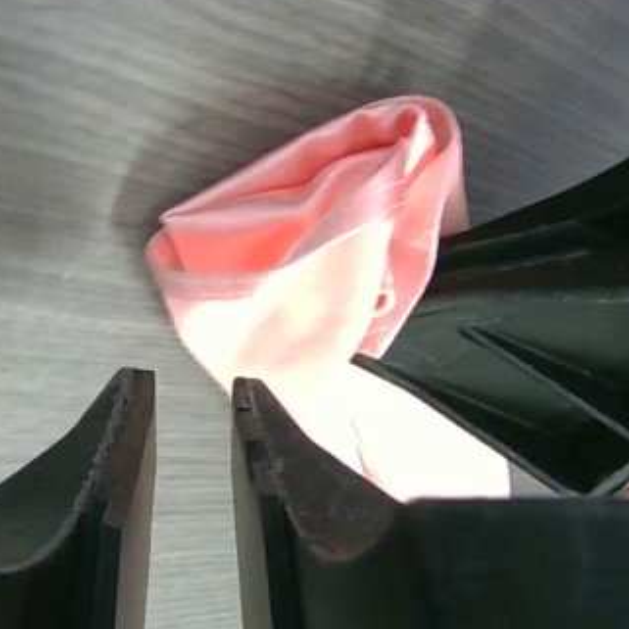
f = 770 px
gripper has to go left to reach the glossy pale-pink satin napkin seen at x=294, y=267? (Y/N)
N

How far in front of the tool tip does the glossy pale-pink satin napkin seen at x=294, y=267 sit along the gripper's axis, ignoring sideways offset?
It's 1.2 inches.

